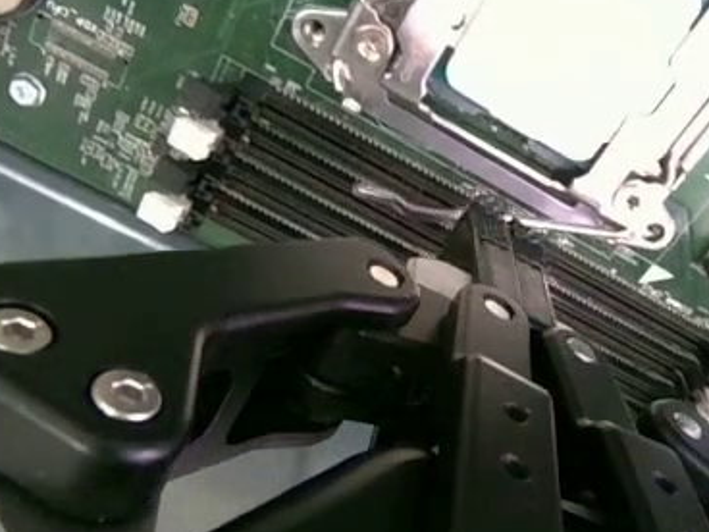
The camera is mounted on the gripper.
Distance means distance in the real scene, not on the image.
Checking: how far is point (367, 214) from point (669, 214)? Approximately 7.4 centimetres.
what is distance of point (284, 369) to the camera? Approximately 10.7 centimetres.
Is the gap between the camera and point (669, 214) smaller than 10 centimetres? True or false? False.
